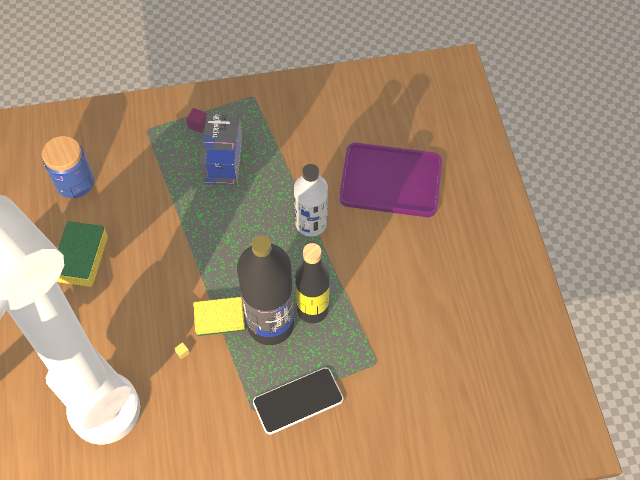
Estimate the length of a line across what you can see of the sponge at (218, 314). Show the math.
Physical size ≈ 6.3 cm
Endpoints: (217, 299), (220, 332)
Size in pixels = √((220 − 217)² + (332 − 299)²) = 33 px
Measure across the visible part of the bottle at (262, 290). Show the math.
Physical size ≈ 8.4 cm
Endpoints: (241, 292), (291, 288)
Size in pixels = √((291 − 241)² + (292 − 288)²) = 50 px
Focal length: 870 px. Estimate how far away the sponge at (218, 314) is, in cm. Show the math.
Distance from the camera = focal length × physical size / size in pixels = 870 × 6.3 / 33 = 166.1 cm
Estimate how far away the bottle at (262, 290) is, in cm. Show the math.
Distance from the camera = focal length × physical size / size in pixels = 870 × 8.4 / 50 = 146.2 cm
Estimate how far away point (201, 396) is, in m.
1.56
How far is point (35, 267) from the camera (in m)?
1.00
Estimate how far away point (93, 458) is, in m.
1.50
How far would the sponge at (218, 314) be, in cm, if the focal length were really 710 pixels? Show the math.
Distance from the camera = focal length × physical size / size in pixels = 710 × 6.3 / 33 = 135.5 cm
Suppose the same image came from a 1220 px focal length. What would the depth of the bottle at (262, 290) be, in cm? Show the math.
Distance from the camera = focal length × physical size / size in pixels = 1220 × 8.4 / 50 = 205.0 cm
